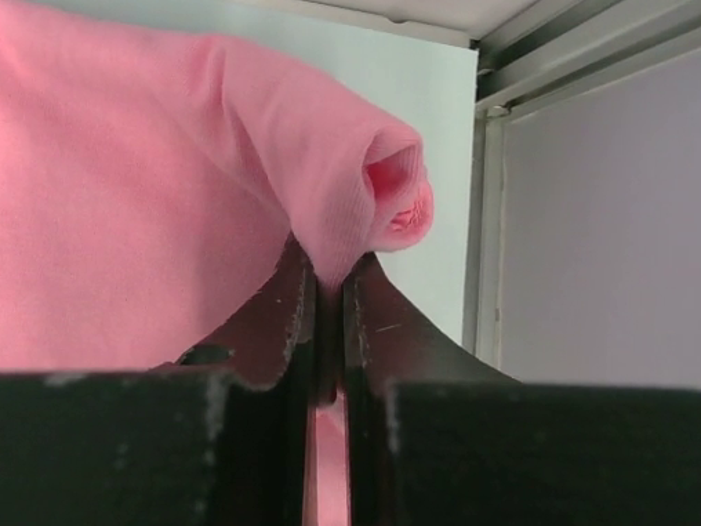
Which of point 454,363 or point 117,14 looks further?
point 117,14

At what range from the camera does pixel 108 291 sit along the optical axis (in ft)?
0.560

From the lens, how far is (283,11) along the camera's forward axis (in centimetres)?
19.2

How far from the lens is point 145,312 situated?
172 millimetres

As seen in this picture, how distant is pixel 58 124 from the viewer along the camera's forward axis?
0.163 m

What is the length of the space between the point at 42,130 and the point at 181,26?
0.196 feet

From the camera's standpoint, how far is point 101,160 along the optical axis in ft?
0.551

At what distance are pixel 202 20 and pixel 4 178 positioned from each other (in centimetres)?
8.5

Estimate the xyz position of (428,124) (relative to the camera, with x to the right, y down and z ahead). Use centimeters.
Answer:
(2.9, -5.3, 20.7)

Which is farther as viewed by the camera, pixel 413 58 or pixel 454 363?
pixel 413 58

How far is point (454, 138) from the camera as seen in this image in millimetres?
210

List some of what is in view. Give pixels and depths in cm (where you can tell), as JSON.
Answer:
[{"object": "pink cloth", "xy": [90, 163], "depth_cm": 16.8}, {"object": "frame rail", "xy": [573, 39]}]

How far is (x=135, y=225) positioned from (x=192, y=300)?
3.1 cm

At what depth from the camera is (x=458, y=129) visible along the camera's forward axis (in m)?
0.210

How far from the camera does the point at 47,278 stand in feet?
0.548

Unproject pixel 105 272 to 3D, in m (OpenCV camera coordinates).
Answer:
(-0.081, 0.003, 0.171)

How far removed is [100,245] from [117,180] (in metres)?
0.022

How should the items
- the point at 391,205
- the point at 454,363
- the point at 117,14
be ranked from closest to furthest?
the point at 454,363 < the point at 391,205 < the point at 117,14
